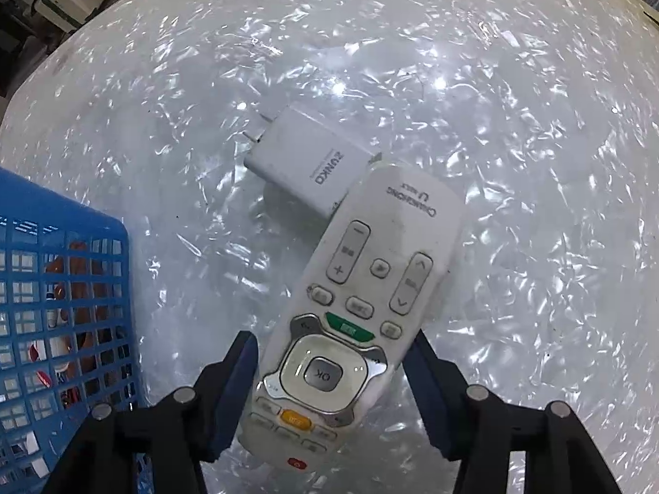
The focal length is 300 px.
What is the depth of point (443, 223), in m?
0.101
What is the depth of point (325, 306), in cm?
10.1
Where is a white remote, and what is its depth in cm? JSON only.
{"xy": [348, 325], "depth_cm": 10.0}
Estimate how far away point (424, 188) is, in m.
0.102
